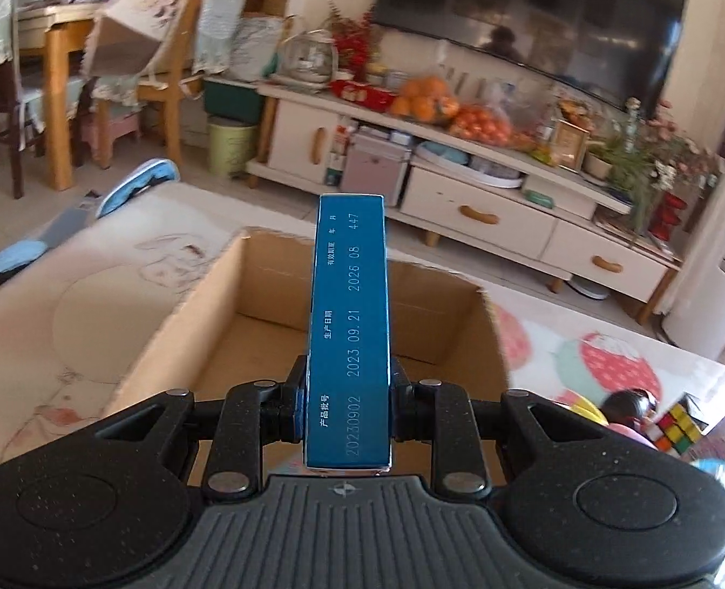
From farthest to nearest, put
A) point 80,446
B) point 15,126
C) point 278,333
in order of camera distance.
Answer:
point 15,126, point 278,333, point 80,446

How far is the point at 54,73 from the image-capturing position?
92.7 centimetres

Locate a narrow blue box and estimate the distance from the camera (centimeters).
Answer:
(351, 326), 12.2 centimeters

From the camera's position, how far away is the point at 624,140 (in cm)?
116.5

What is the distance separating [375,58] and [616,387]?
1.343m

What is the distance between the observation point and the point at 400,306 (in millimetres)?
308

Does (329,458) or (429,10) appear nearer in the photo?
(329,458)

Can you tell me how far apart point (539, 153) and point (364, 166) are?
1.899 feet

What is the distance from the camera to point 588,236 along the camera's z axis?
46.25 inches

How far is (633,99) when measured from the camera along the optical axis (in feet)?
3.562

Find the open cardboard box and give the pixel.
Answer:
(487, 337)

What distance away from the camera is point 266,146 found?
53.42 inches

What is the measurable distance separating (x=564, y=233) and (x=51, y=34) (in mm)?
1836

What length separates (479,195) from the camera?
121.4cm

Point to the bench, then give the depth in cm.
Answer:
(47, 337), 26.2 cm

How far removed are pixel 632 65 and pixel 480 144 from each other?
2.300 ft

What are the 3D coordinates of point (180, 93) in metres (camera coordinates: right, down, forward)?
(-0.640, -0.714, 1.210)

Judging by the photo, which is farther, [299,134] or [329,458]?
[299,134]

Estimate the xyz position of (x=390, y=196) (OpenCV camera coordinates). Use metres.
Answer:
(0.090, -0.315, 1.281)

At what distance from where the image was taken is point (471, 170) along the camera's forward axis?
3.972 ft
